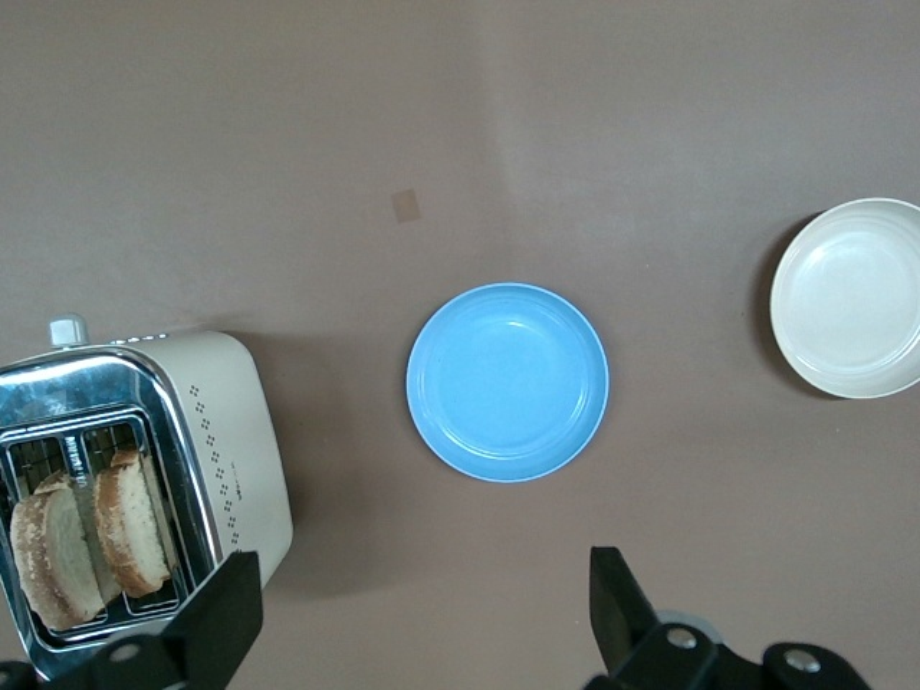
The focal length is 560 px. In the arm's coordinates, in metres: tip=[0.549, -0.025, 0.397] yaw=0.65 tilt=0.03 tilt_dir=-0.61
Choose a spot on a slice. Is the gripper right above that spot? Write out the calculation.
Slice: at (46, 528)
Where the gripper would land: (451, 368)
Offset right in the image ≈ -0.259 m
Offset up in the image ≈ -0.068 m
Image right, in the arm's axes = (cos(yaw), sin(yaw)) = (cos(0.65), sin(0.65)) = (0.796, 0.605)
Image up, in the arm's axes = (-sin(yaw), cos(yaw)) = (-0.605, 0.796)
Move = offset right × image right + offset up × image up = -0.259 × (0.796, 0.605) + (-0.068) × (-0.605, 0.796) = (-0.165, -0.211) m
Goal = tip + move = (0.549, -0.025) + (-0.165, -0.211) = (0.384, -0.236) m
Distance to move = √((-0.165)² + (-0.211)²) = 0.268 m
Lined up (within 0.02 m)? 0.268 ≥ 0.02, so no
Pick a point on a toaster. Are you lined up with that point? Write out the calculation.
Toaster: at (177, 398)
Where the gripper would land: (451, 368)
Offset right in the image ≈ -0.193 m
Offset up in the image ≈ 0.006 m (measured in the arm's xy plane; from this camera angle, the point appears below the landing spot)
Image right, in the arm's axes = (cos(yaw), sin(yaw)) = (cos(0.65), sin(0.65)) = (0.796, 0.605)
Image up, in the arm's axes = (-sin(yaw), cos(yaw)) = (-0.605, 0.796)
Move = offset right × image right + offset up × image up = -0.193 × (0.796, 0.605) + 0.006 × (-0.605, 0.796) = (-0.157, -0.112) m
Goal = tip + move = (0.549, -0.025) + (-0.157, -0.112) = (0.392, -0.137) m
Distance to move = √((-0.157)² + (-0.112)²) = 0.193 m
Lined up (within 0.02 m)? 0.193 ≥ 0.02, so no
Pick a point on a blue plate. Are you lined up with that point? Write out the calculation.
Blue plate: at (509, 380)
Where the gripper would land: (451, 368)
Offset right in the image ≈ 0.059 m
Offset up in the image ≈ -0.013 m
Image right, in the arm's axes = (cos(yaw), sin(yaw)) = (cos(0.65), sin(0.65)) = (0.796, 0.605)
Image up, in the arm's axes = (-sin(yaw), cos(yaw)) = (-0.605, 0.796)
Move = offset right × image right + offset up × image up = 0.059 × (0.796, 0.605) + (-0.013) × (-0.605, 0.796) = (0.055, 0.025) m
Goal = tip + move = (0.549, -0.025) + (0.055, 0.025) = (0.604, 0.000) m
Distance to move = √(0.055² + 0.025²) = 0.060 m
Lined up (within 0.02 m)? 0.060 ≥ 0.02, so no
